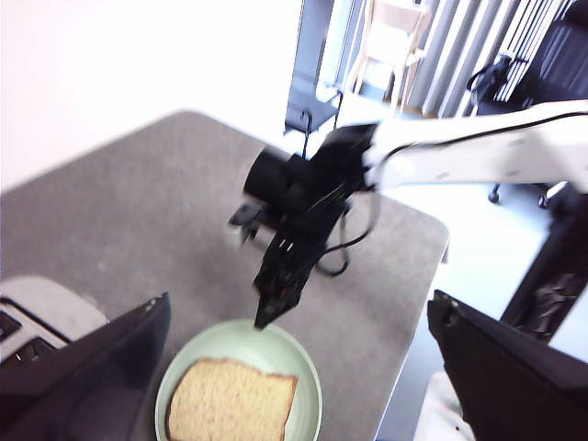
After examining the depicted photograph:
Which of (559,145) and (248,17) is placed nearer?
(559,145)

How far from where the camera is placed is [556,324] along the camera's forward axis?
2.023ft

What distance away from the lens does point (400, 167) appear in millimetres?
433

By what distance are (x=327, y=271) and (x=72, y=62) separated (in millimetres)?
629

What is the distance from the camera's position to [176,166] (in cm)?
93.9

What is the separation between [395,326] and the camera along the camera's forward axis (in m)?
0.710

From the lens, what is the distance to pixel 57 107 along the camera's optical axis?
81.5 centimetres

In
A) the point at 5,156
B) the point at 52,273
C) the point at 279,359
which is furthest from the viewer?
the point at 5,156

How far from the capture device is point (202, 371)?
84 mm

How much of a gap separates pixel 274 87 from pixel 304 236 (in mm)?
1255

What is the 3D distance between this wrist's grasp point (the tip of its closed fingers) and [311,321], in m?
0.581

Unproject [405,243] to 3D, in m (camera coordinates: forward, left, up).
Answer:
(0.879, -0.221, -0.048)

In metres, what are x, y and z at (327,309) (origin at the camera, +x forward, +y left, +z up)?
(0.712, -0.045, -0.151)

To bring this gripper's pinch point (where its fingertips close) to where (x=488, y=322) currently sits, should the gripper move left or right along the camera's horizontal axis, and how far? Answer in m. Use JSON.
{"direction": "right", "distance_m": 0.040}

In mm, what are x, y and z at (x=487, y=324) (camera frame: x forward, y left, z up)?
(91, -40, -22)

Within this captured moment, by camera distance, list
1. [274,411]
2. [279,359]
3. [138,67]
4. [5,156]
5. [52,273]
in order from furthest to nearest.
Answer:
1. [138,67]
2. [5,156]
3. [52,273]
4. [279,359]
5. [274,411]

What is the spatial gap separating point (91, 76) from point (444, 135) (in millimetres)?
748

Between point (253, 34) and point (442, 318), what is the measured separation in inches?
53.39

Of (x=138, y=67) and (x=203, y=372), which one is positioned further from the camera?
(x=138, y=67)

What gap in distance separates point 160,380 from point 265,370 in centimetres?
52.2

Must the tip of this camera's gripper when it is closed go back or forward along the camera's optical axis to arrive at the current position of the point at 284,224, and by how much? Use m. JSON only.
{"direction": "forward", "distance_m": 0.337}

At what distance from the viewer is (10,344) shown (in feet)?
1.260

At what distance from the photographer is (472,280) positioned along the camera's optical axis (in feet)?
6.620

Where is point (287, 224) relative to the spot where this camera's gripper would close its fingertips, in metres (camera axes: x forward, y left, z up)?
(0.334, 0.016, 0.026)

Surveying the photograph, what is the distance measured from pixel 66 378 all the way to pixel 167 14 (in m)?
1.061

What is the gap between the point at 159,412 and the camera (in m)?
0.065

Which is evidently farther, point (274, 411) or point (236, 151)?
point (236, 151)
